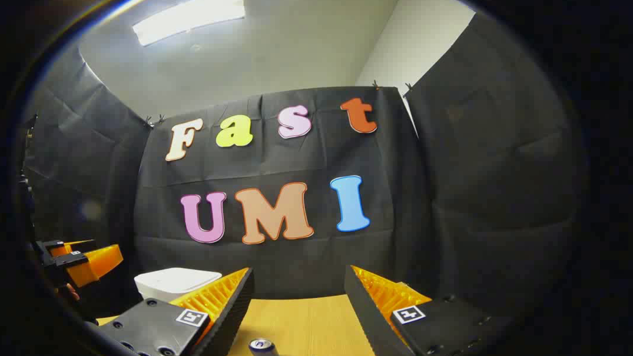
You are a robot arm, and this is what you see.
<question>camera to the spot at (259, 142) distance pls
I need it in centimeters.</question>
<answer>106 cm</answer>
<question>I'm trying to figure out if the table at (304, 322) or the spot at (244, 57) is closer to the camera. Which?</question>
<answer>the table at (304, 322)</answer>
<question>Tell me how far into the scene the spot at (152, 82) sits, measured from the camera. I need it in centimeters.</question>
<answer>130 cm</answer>
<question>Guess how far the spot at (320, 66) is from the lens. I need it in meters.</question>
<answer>2.06 m</answer>
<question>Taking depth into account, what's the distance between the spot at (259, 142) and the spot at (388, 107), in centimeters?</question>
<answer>85 cm</answer>
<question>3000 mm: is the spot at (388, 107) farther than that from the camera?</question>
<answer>no</answer>
